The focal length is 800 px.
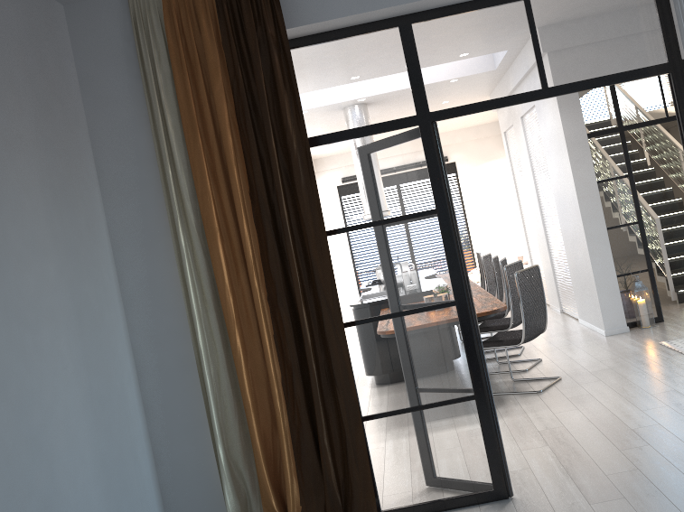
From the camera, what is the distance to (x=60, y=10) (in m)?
4.20

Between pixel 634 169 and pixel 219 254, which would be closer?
pixel 219 254

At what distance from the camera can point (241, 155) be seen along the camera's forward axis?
4.15m

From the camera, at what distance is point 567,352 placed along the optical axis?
26.3 ft

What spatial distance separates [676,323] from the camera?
830cm

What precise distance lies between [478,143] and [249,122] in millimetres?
13163

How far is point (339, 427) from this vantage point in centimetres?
407

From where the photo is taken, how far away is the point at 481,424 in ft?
14.4

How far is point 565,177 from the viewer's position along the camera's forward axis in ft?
28.8

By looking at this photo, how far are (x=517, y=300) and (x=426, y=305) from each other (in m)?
3.49

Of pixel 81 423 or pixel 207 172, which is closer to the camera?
pixel 81 423

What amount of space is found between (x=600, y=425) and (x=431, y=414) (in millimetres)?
1573

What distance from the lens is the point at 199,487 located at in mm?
4282

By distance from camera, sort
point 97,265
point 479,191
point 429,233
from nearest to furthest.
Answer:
point 97,265 → point 429,233 → point 479,191

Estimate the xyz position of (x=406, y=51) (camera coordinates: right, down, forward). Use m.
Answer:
(0.35, -1.12, 4.34)

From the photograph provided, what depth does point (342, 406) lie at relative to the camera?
4.02m

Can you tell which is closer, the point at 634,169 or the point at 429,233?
the point at 429,233

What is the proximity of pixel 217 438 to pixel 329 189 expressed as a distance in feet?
4.71

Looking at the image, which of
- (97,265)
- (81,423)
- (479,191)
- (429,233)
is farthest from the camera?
(479,191)

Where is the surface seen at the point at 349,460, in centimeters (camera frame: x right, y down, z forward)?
(4, 102, 402)

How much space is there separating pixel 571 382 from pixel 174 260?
389 cm

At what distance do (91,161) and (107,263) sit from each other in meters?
0.55

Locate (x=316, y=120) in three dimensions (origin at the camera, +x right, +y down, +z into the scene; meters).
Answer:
(-0.14, -0.75, 4.39)
